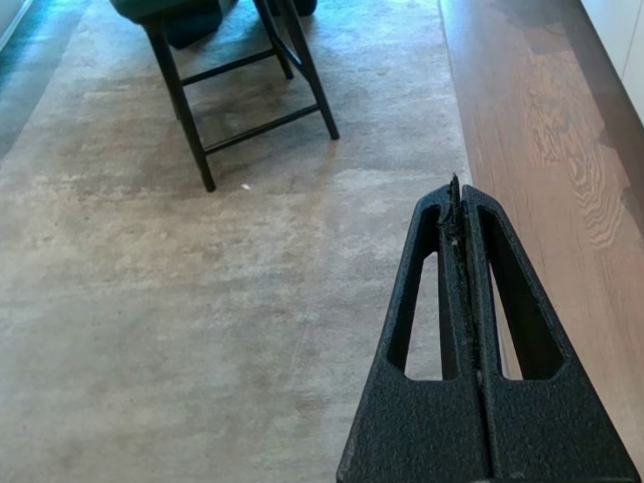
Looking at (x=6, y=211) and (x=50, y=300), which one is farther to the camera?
(x=6, y=211)

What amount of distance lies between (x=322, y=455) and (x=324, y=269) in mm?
464

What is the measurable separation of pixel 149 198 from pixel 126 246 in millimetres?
175

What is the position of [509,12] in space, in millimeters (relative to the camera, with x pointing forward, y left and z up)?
(2014, -698, 854)

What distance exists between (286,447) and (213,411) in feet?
0.62

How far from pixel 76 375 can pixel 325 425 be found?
616 millimetres

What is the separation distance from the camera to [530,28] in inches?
76.13

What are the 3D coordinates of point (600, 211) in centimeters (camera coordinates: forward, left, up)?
(139.1, -73.2, 7.7)

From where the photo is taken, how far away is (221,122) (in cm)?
188.6

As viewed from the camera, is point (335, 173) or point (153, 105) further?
point (153, 105)

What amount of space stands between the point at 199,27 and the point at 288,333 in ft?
4.47

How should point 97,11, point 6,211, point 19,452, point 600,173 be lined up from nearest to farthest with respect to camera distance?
point 19,452 < point 600,173 < point 6,211 < point 97,11

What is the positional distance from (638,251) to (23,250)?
164.6cm

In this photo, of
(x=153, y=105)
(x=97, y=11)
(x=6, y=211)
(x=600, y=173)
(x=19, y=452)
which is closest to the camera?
(x=19, y=452)

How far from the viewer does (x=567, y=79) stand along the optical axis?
173.0 cm

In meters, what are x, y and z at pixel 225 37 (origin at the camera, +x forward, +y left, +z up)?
(2.200, 0.356, 0.767)

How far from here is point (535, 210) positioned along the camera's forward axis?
1.43m

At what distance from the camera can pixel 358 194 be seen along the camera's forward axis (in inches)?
62.47

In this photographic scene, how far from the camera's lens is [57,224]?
1.74 metres

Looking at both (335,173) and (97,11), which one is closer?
(335,173)

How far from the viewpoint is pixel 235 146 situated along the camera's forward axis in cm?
180.6

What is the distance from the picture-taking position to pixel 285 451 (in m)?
1.19

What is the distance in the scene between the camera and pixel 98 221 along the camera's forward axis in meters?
1.72
